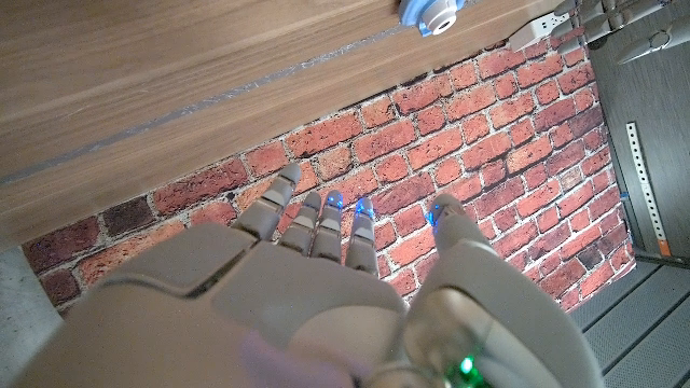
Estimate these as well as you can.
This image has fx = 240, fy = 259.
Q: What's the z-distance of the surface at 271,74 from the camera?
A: 302 millimeters
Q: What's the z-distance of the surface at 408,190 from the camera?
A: 635 millimeters
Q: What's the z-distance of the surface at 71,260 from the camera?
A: 460 millimeters
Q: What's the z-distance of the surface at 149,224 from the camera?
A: 494 millimeters
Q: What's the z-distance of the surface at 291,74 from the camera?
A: 325 millimeters
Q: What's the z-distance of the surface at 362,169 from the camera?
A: 604 millimeters
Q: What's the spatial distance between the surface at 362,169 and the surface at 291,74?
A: 312 millimeters
